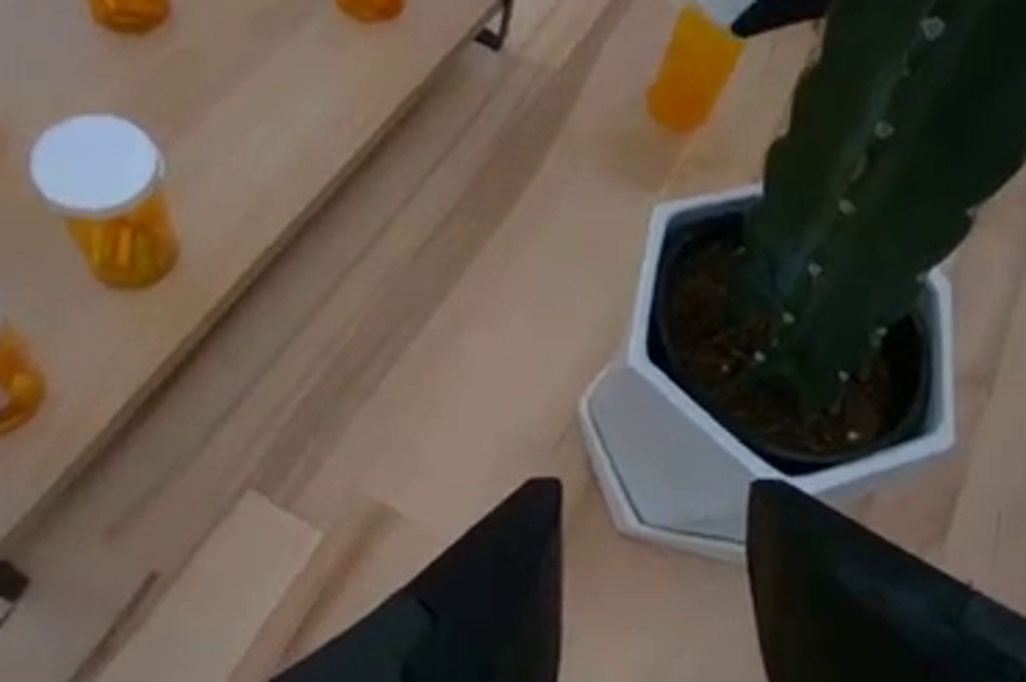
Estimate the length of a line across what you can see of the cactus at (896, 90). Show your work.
True size ≈ 6.5 cm
Opposite edges: (819, 51), (1024, 155)
Apparent size = √((1024 − 819)² + (155 − 51)²) = 230 px
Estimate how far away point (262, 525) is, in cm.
40.8
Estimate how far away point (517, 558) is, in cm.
8.1
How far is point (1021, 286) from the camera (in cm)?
57.5
